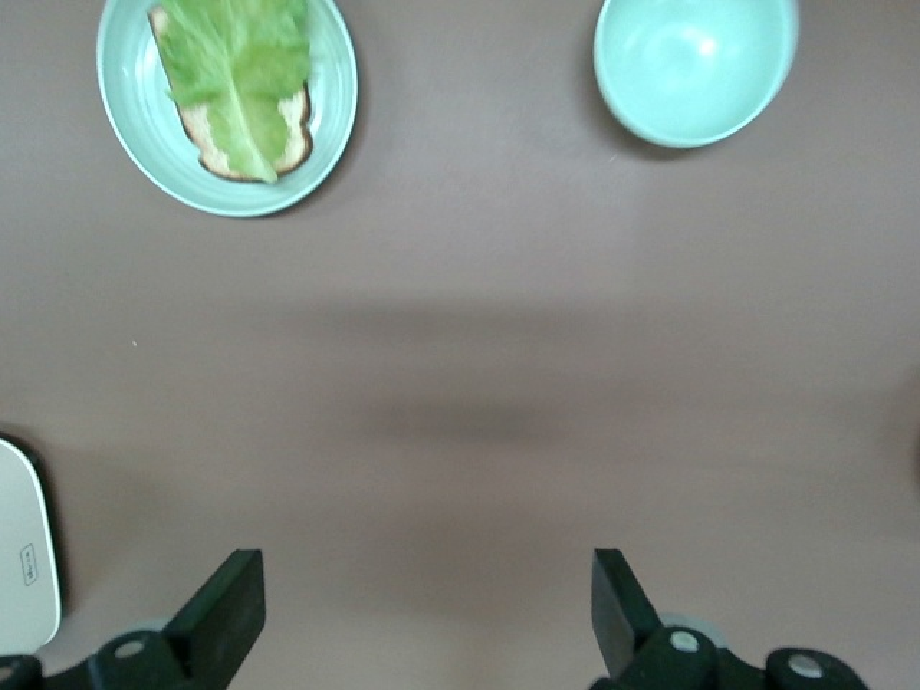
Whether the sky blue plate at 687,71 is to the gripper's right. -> Yes.
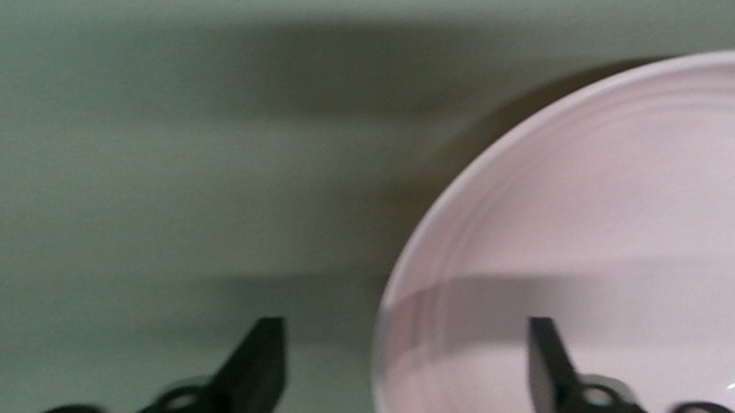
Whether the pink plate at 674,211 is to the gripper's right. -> Yes.
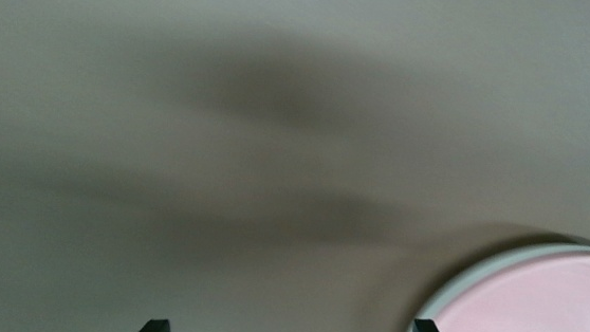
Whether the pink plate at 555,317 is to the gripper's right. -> Yes.
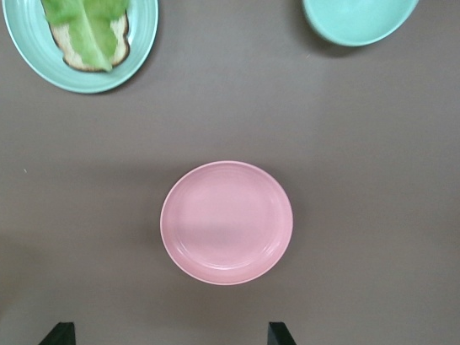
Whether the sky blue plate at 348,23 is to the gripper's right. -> Yes.
